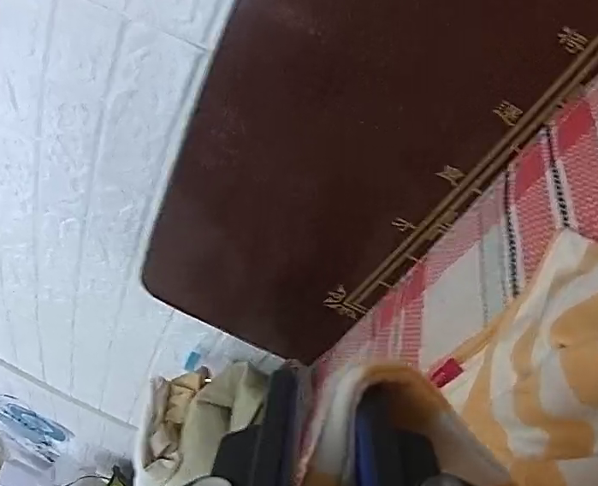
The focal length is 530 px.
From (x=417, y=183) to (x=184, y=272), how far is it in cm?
30.7

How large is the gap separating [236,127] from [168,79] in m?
0.078

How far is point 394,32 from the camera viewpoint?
331 millimetres

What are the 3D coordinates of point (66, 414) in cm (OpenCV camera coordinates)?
(-62.7, 45.2, 126.1)

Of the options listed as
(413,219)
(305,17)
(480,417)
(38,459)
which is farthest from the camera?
(38,459)

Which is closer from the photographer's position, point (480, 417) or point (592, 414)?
point (592, 414)

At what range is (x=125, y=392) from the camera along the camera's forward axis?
0.999 metres

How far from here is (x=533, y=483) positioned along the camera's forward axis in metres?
0.189

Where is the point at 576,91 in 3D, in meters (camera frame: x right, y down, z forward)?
(0.184, -0.103, 0.308)

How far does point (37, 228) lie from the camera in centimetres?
65.3

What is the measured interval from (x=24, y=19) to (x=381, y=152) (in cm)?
35.2

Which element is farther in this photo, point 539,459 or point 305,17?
point 305,17

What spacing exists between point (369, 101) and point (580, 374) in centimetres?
26.3

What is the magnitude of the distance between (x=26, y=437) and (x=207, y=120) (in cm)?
175.3

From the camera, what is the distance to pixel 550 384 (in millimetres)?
190

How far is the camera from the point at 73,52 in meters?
0.433

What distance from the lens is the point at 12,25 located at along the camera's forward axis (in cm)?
42.1

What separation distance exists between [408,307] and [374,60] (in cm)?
20.5

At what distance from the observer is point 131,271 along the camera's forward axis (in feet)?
2.187

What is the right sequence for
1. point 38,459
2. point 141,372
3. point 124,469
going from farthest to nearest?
point 38,459
point 124,469
point 141,372

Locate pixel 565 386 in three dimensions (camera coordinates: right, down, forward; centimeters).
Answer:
(10.2, 5.5, 17.9)

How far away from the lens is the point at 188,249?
1.877ft

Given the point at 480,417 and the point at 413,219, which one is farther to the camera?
the point at 413,219
